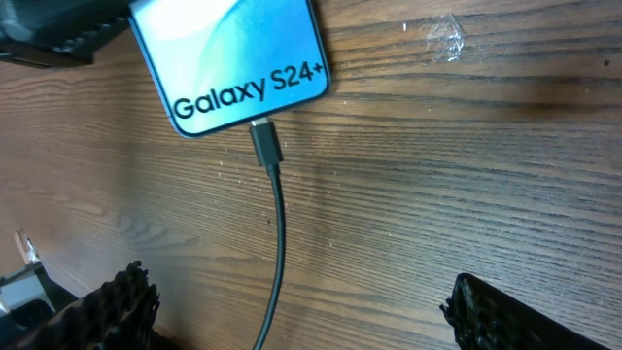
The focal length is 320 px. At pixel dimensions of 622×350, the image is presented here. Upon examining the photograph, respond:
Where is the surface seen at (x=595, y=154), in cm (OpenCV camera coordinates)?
(10.5, -0.7, 11.4)

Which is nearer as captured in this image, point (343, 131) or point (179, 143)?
point (343, 131)

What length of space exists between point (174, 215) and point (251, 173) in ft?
0.41

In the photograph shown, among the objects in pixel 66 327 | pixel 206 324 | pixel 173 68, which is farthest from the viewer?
pixel 206 324

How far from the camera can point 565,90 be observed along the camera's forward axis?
4.42 inches

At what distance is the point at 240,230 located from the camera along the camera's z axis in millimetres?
248

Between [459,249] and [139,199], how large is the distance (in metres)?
0.30

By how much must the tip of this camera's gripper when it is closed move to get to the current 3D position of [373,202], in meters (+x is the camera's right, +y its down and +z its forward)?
(0.036, -0.019, 0.078)

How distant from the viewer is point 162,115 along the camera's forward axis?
24.7 centimetres

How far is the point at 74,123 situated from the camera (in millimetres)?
340

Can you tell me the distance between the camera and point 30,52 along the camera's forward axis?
0.13 metres

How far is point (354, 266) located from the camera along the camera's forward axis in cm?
19.9

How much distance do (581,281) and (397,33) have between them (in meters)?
0.13

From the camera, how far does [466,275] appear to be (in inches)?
3.50

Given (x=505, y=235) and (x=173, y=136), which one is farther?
(x=173, y=136)

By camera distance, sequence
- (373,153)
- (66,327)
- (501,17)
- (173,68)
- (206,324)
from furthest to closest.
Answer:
(206,324) > (373,153) > (173,68) > (501,17) > (66,327)

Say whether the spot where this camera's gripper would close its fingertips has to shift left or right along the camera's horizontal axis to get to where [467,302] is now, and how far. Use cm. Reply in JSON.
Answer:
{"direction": "right", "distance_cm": 4.4}

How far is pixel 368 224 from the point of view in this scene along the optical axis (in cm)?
18.0

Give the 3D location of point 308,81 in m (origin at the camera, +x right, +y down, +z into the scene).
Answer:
(0.000, -0.044, 0.150)

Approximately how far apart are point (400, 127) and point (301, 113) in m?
0.06

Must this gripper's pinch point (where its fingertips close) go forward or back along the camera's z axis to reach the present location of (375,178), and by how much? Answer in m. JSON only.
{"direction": "forward", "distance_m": 0.072}

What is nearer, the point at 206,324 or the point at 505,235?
the point at 505,235

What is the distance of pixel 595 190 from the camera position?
118 millimetres

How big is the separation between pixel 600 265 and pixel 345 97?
5.08 inches

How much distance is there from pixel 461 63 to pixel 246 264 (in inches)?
8.42

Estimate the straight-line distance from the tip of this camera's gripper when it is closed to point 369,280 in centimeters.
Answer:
11.3

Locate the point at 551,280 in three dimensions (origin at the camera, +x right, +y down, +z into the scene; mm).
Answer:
(108, 48, 139)
